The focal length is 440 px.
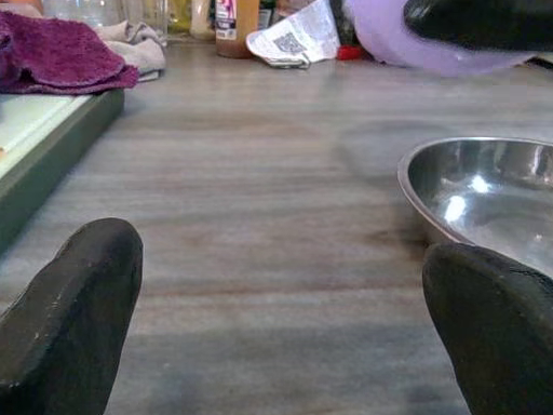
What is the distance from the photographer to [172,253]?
0.198 meters

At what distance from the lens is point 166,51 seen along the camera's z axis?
53.2 centimetres

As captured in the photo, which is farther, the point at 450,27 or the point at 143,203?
the point at 143,203

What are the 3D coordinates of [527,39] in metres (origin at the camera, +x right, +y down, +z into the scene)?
(0.085, -0.057, 0.153)

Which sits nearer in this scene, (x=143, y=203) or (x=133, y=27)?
(x=143, y=203)

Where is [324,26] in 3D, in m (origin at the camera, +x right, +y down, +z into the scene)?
(0.060, -0.230, 0.563)

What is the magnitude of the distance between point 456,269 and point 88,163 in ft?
0.784

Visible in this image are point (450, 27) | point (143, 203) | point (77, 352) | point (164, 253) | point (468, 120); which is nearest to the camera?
point (77, 352)

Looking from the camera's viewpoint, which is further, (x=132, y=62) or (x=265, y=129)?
(x=132, y=62)

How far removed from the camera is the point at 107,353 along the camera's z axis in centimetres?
7.6

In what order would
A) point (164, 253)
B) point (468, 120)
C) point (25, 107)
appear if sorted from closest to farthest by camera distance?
point (164, 253)
point (25, 107)
point (468, 120)

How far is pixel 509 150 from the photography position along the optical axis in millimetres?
252

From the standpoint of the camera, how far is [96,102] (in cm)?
30.0

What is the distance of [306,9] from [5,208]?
470 mm

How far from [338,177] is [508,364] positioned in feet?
0.684

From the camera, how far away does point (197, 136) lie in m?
0.316

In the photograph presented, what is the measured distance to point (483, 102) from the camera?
1.452 ft

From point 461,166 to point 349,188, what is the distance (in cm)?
6.2

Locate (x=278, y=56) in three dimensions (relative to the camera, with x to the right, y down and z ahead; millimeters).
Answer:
(1, -176, 515)

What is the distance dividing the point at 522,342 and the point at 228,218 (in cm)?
17.2

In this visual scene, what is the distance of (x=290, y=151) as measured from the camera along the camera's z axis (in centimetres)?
30.4

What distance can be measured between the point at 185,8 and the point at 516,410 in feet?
2.082

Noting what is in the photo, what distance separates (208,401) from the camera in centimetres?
13.7
